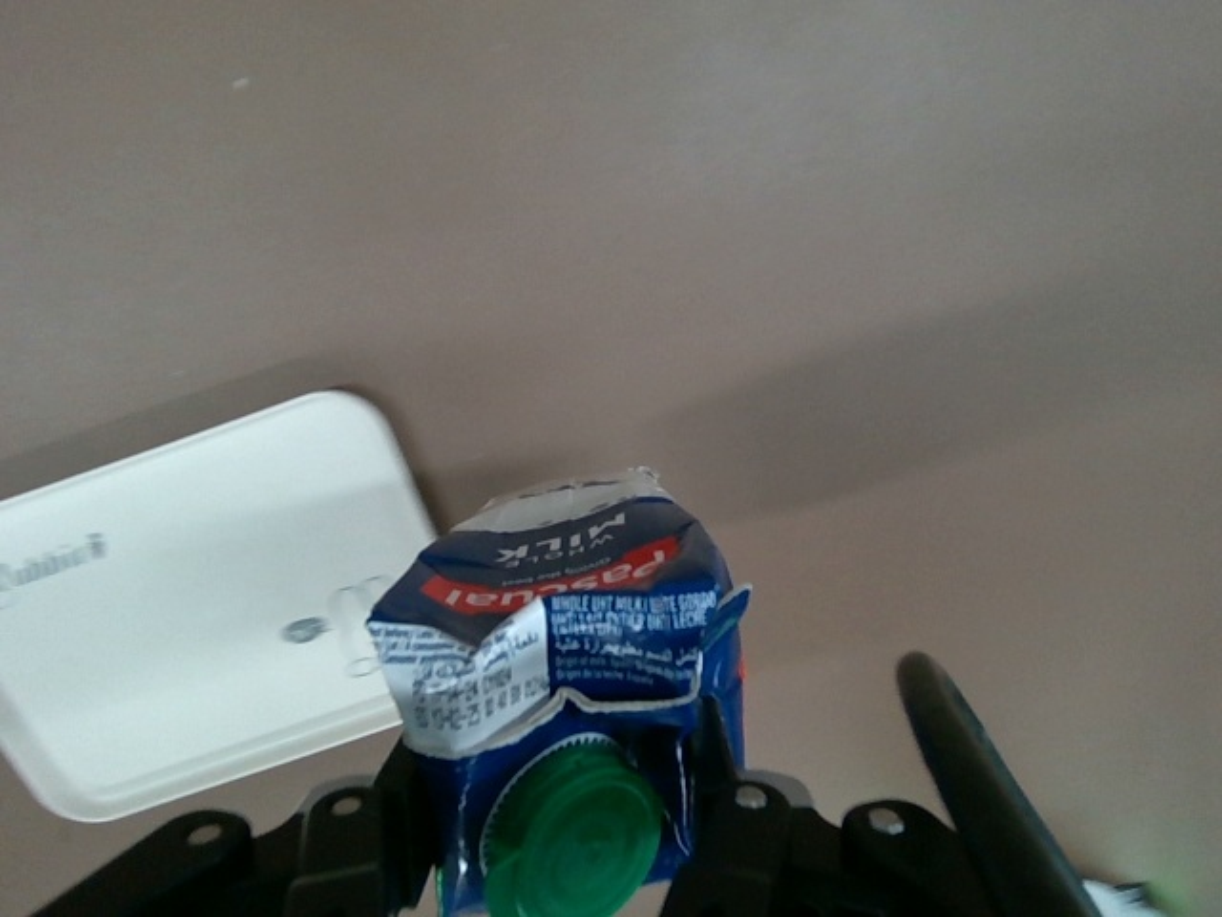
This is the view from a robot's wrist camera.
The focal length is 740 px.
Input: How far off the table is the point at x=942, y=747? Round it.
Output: 33 cm.
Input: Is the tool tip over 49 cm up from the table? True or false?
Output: False.
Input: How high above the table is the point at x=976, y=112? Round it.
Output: 0 cm.
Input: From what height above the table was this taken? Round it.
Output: 42 cm.
